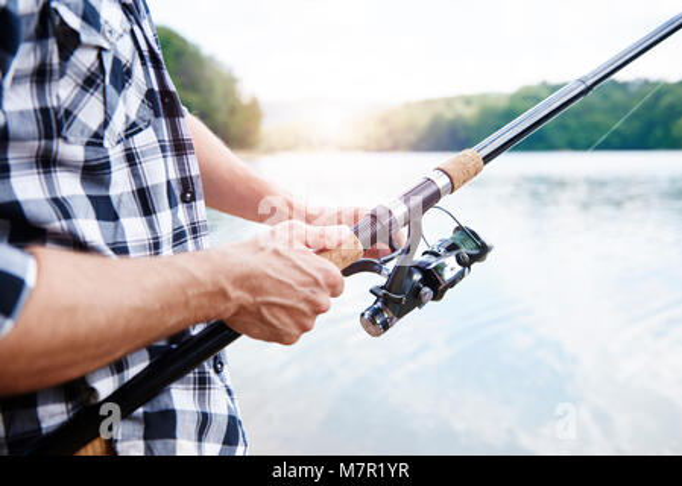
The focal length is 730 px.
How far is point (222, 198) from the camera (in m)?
0.69
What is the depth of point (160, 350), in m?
0.54
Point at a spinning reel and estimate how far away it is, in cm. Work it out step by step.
Location: (418, 274)
Opposite edges: (360, 315), (477, 234)
Size in pixels = √((477 - 360)² + (315 - 234)²) = 142 px
Actual size ≈ 12.5 cm
Distance from the camera = focal length × actual size / size in pixels = 730 × 12.5 / 142 = 64.3 cm
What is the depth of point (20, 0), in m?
0.46
